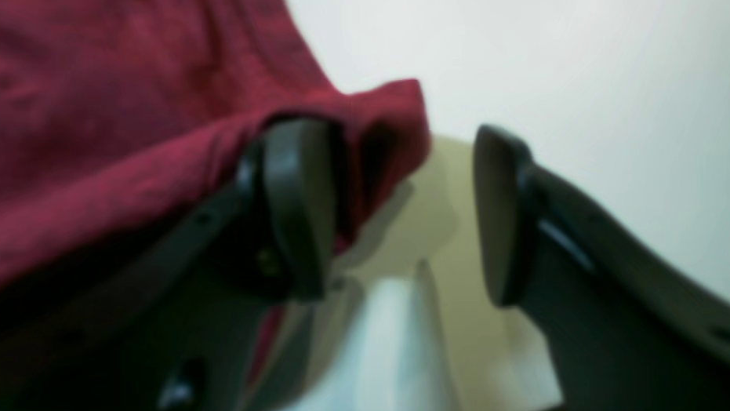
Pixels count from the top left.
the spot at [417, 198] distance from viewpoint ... 15.0cm.
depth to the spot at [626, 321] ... 5.9cm.
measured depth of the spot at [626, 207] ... 15.8cm.
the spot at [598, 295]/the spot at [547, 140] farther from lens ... The spot at [547, 140].
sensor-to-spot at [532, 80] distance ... 16.3cm.
